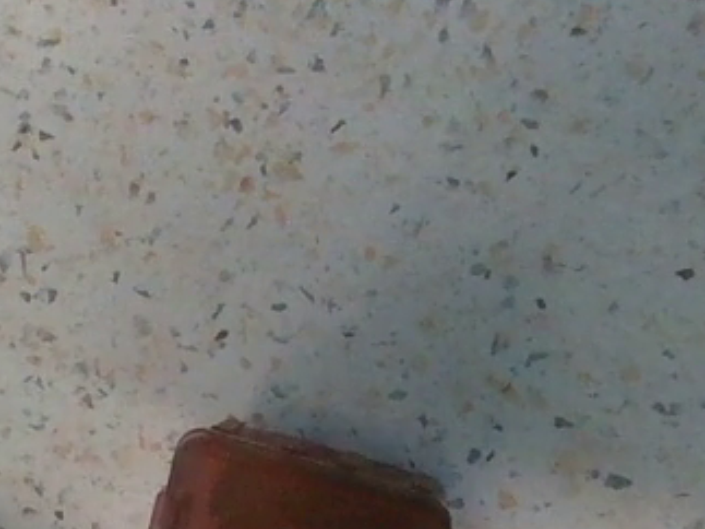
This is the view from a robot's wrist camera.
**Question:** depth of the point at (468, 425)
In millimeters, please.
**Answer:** Around 132 millimeters

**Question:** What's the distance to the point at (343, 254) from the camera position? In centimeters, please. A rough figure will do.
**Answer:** Around 14 centimeters

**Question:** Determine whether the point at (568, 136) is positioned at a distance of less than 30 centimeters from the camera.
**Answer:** Yes

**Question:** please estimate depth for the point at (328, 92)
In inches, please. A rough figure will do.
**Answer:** Around 5 inches

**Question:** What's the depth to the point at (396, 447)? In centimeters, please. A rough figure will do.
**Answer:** Around 13 centimeters

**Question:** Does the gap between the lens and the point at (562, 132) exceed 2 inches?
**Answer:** Yes

